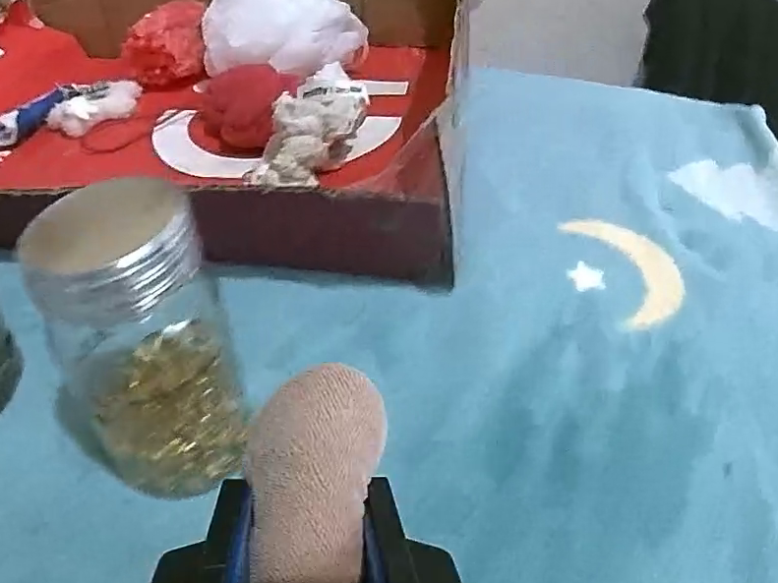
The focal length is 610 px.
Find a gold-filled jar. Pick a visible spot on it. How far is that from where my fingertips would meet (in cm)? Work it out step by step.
Where the fingertips would meet: at (305, 511), depth ≈ 12.9 cm
Gold-filled jar: at (149, 365), depth ≈ 13.3 cm
Forward = object depth − fingertip depth = 13.3 − 12.9 = 0.4 cm
Right of the fingertips ≈ -3.5 cm
Down from the fingertips ≈ -3.2 cm
Total distance = √(forward² + right² + down²) = √(0.4² + (-3.5)² + (-3.2)²) = 4.8 cm
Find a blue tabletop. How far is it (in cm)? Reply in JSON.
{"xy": [649, 462], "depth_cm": 15.2}
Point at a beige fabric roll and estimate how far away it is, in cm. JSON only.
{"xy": [314, 493], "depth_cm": 10.2}
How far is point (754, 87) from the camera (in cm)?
57.4
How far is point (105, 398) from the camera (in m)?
0.140
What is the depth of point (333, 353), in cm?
19.6
